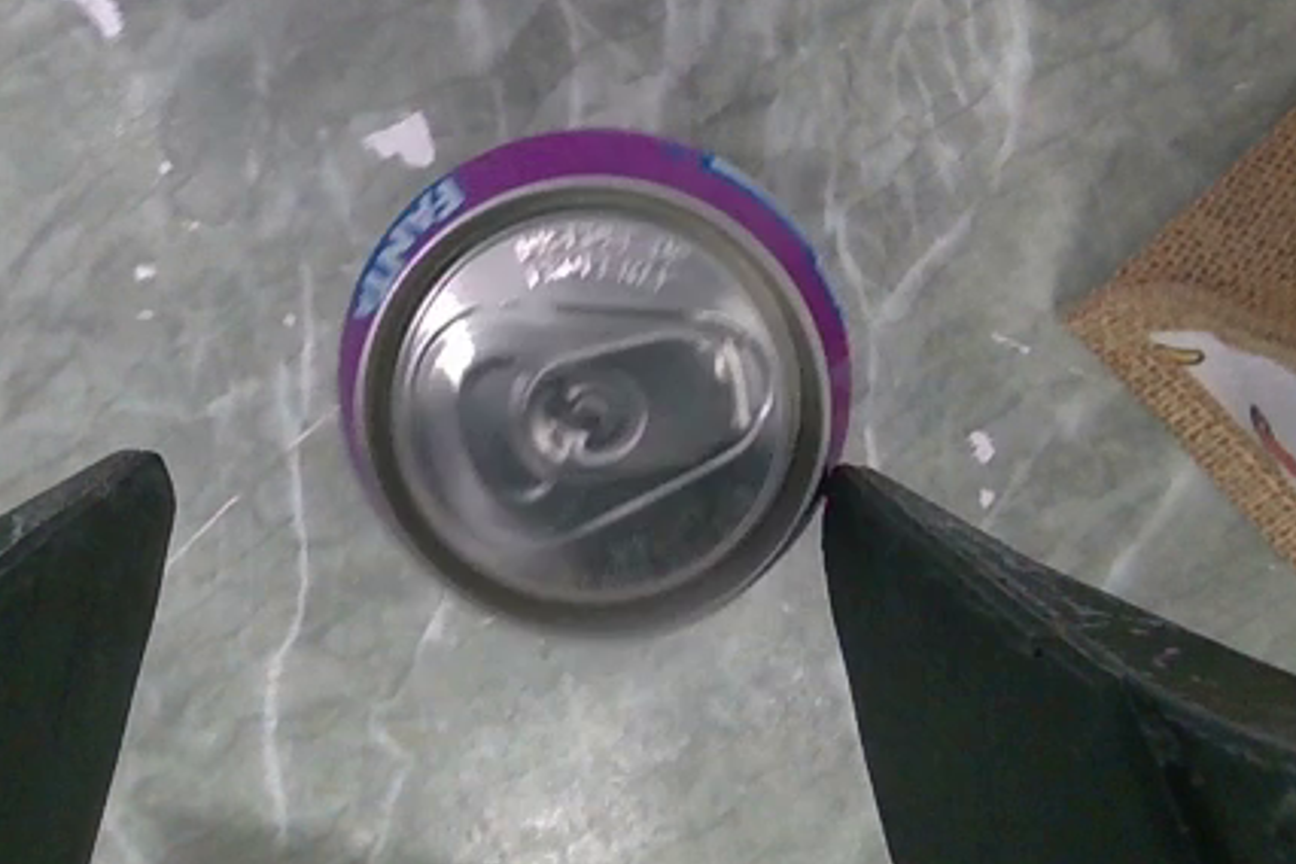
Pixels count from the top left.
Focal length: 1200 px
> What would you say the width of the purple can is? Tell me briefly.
About 6.1 cm.
